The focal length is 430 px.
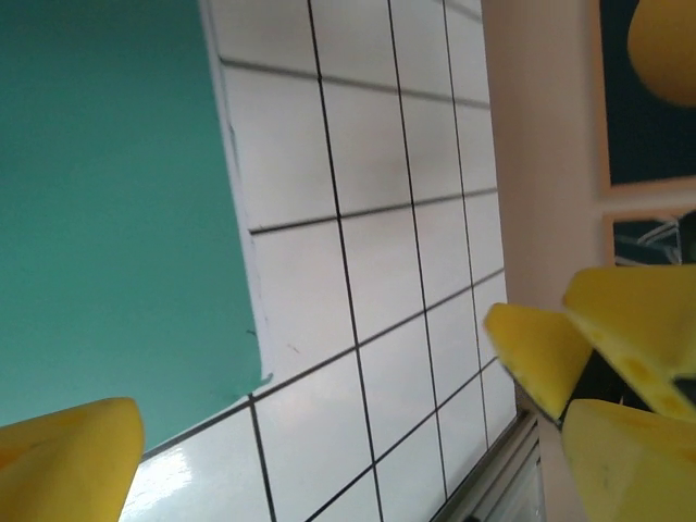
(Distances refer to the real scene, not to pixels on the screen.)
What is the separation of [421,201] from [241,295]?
0.702 ft

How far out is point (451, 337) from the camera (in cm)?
44.3

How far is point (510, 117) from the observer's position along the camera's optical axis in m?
0.565

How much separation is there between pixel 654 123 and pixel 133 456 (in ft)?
1.909

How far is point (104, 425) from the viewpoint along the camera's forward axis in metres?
0.081

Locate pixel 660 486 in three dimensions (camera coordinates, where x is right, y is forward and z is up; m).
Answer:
(0.049, 0.066, -0.035)

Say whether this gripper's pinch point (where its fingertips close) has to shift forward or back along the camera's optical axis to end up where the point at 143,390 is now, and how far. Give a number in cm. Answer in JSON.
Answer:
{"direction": "forward", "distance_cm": 11.5}

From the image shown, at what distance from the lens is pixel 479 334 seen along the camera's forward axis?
0.490 meters

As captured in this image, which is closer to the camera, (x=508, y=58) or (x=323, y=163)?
(x=323, y=163)

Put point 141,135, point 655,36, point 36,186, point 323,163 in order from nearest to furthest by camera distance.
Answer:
point 36,186 → point 141,135 → point 323,163 → point 655,36

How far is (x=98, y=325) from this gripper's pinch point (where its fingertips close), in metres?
0.152

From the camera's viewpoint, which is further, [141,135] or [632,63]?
[632,63]

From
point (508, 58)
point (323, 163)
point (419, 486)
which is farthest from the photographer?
point (508, 58)

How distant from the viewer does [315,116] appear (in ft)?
0.989

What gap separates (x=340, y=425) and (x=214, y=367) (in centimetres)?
12.3

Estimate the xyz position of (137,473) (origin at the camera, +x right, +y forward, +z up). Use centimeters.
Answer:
(-10.2, 20.9, -10.3)

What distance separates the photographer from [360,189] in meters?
0.336

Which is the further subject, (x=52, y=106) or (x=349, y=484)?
(x=349, y=484)

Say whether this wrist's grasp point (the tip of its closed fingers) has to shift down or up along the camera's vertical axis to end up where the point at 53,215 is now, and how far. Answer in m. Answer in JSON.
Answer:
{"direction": "up", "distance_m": 0.055}

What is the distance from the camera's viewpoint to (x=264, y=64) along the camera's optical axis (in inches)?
10.57

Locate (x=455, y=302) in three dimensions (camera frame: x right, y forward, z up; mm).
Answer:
(114, 450, -41)

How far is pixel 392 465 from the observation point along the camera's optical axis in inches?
14.35

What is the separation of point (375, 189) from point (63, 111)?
222mm

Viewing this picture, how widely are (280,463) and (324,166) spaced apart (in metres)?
0.202

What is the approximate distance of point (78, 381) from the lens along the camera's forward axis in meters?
0.189

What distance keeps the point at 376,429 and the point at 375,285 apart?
0.384 ft

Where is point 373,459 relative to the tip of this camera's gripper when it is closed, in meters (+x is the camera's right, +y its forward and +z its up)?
(0.021, 0.252, -0.124)
